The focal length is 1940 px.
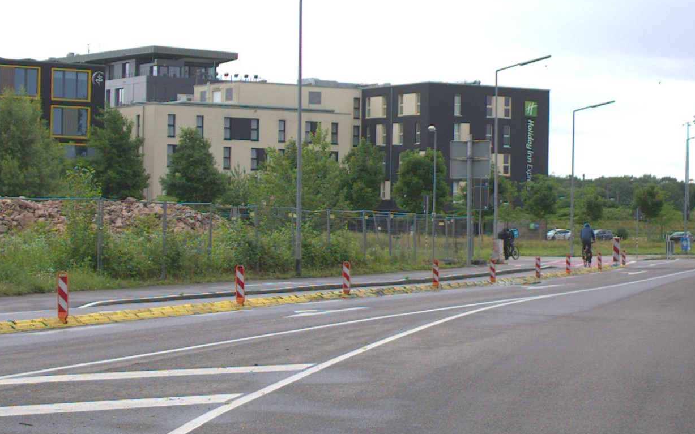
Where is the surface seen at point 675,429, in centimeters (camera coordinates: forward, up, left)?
(1496, -163, -253)

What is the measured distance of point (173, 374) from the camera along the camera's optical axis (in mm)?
18154

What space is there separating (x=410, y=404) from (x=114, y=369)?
3.52 metres

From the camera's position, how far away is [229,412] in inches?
587

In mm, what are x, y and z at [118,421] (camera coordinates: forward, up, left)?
(14037, -1473, 1657)

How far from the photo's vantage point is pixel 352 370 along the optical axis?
62.6 feet

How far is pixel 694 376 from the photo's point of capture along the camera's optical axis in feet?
66.2

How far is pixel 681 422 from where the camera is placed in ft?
51.1

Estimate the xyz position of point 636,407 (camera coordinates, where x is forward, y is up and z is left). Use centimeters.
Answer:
(1664, -162, -248)

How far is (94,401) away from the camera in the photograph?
15302mm

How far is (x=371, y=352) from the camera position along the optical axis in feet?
72.3

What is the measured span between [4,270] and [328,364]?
23812 millimetres

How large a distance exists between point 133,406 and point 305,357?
19.2ft

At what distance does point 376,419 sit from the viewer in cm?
1491

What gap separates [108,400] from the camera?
15388 millimetres

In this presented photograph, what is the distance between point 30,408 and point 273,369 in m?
4.69
